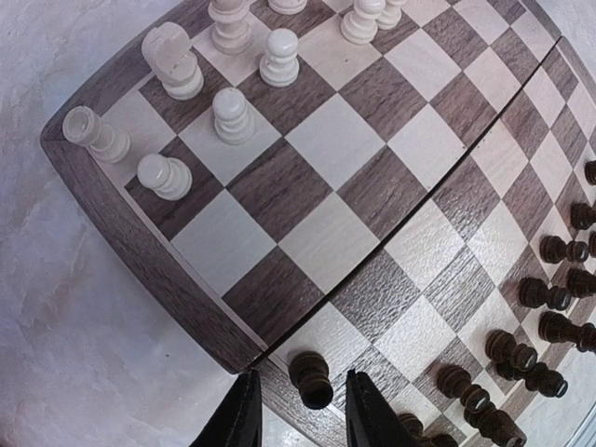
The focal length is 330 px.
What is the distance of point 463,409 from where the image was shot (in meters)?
0.136

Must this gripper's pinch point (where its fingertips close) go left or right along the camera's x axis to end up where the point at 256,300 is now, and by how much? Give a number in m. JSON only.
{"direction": "left", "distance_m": 0.018}

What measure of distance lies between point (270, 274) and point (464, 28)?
0.521 feet

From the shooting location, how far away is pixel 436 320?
134mm

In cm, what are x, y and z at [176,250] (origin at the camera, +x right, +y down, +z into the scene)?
(-4.8, 1.0, 12.3)

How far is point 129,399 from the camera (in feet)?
0.469

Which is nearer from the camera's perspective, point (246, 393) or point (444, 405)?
point (246, 393)

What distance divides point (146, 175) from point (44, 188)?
0.098 m

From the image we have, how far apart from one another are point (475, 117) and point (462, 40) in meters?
0.044

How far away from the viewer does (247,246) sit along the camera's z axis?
0.126 meters

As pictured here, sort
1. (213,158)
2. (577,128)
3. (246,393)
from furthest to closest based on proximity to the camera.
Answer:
(577,128), (213,158), (246,393)

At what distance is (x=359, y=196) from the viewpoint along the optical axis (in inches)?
5.13

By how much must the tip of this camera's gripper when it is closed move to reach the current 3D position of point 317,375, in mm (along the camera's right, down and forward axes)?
(5, 3, 14)

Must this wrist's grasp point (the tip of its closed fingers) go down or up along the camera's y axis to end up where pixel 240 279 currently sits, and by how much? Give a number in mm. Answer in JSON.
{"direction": "up", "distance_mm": 29}

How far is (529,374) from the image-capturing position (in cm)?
11.6

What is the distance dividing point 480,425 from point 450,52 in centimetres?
18.4

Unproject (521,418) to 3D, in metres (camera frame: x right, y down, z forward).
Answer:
(0.160, 0.140, 0.169)

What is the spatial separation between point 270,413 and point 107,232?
4.66 inches

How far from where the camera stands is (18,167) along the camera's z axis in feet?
0.449

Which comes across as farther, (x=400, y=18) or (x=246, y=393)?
(x=400, y=18)

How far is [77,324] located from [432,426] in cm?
18.9

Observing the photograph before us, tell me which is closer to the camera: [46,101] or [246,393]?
[246,393]

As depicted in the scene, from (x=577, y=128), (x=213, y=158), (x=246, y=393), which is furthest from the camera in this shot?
(x=577, y=128)

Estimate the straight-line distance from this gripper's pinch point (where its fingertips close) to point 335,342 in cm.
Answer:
3.7

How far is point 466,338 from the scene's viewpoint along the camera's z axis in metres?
0.136

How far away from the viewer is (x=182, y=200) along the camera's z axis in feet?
0.404

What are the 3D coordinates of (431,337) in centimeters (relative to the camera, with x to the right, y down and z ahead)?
(5.9, 5.1, 13.4)
